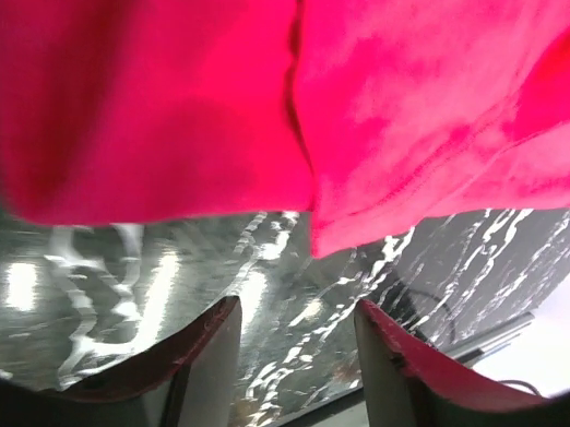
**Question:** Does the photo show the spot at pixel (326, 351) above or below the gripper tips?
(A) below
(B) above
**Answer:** (A)

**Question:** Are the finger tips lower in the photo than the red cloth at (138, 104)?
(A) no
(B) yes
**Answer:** (B)

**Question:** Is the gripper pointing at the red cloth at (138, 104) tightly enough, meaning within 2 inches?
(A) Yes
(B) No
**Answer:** (B)

